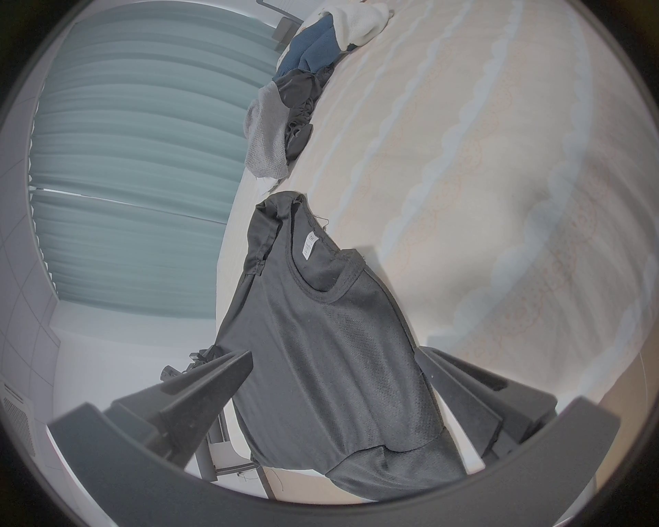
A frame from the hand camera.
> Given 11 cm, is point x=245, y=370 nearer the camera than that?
Yes.
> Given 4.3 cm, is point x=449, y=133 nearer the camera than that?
No.
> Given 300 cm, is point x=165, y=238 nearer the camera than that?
Yes.
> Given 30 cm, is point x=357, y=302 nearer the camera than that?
Yes.
